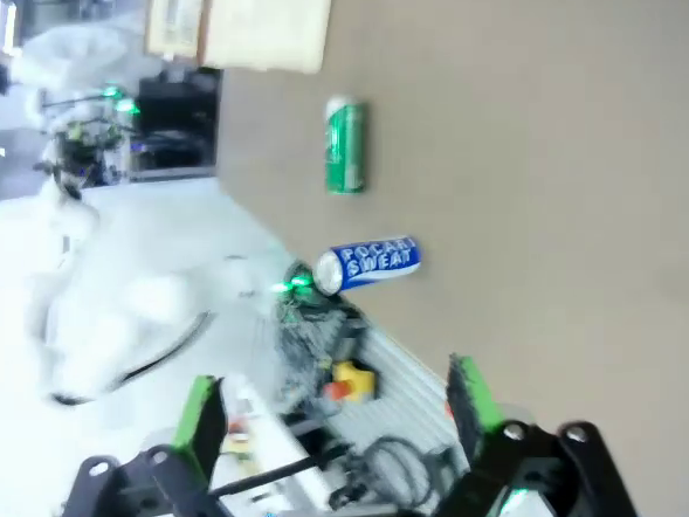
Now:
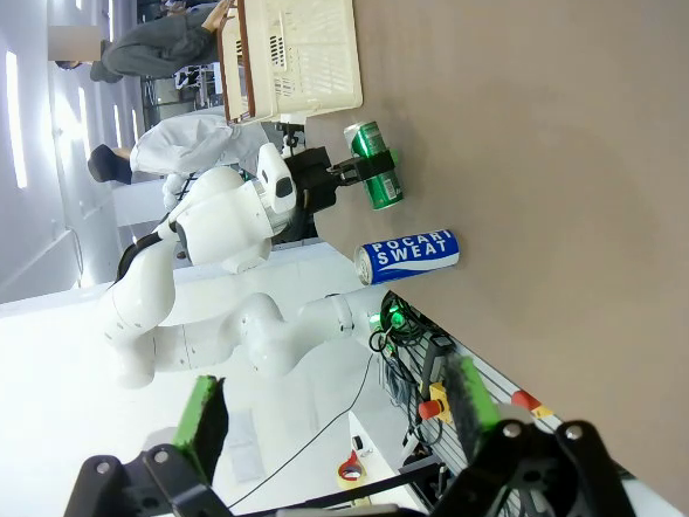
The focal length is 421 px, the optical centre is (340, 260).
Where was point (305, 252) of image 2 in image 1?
[187, 189]
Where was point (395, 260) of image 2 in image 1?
[365, 269]
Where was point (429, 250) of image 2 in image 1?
[396, 260]
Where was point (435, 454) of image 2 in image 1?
[330, 424]
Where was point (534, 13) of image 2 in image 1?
[589, 74]
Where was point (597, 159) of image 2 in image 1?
[608, 236]
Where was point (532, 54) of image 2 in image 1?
[573, 112]
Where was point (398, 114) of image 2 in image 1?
[372, 99]
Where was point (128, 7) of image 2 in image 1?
out of view
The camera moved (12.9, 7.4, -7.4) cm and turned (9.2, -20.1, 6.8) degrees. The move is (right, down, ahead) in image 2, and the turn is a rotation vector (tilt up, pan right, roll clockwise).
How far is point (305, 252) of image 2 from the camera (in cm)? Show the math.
In image 1: (187, 189)
Lens distortion: too large to triangulate
Estimated depth: about 215.3 cm
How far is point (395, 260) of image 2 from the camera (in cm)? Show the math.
In image 1: (365, 269)
Lens distortion: small
Without the rotation = (365, 269) rotated by (-9.2, 20.1, -6.8) degrees = (530, 329)
Shift in x = 530 - 395 = 135 px
Pixels from centre = 530 - 340 = 190 px
Depth = (focal length * move right - pixels from centre * move ahead) / shift = (421 * 12.9 - 190 * (-7.4)) / 135 = (5430.9 - (-1406)) / 135 = 6836.9 / 135 = 50.6 cm
